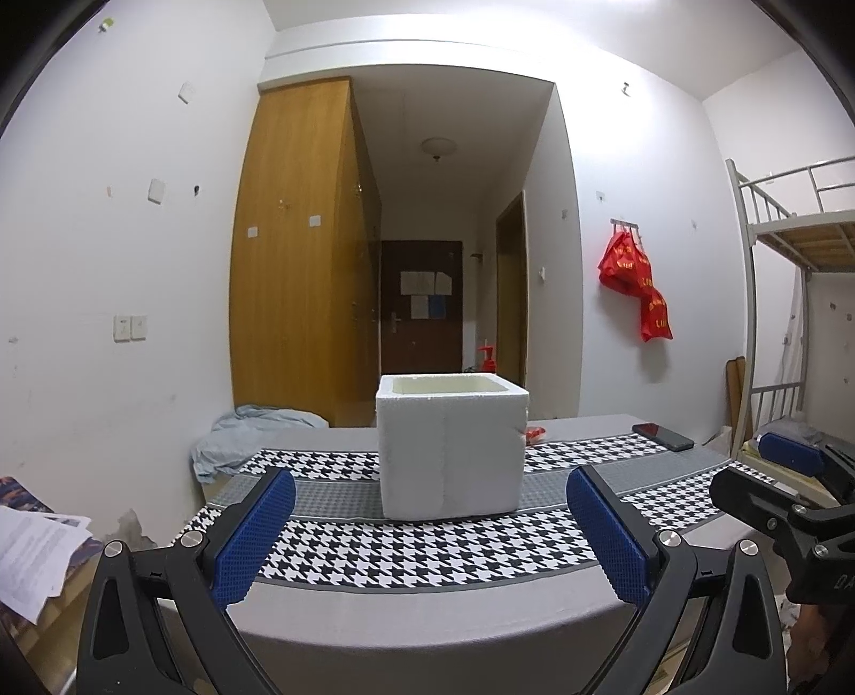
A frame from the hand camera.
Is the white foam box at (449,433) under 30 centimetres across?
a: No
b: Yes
b: Yes
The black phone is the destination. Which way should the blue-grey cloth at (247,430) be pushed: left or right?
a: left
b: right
b: right
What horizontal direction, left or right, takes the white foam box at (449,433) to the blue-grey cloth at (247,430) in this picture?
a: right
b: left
b: left
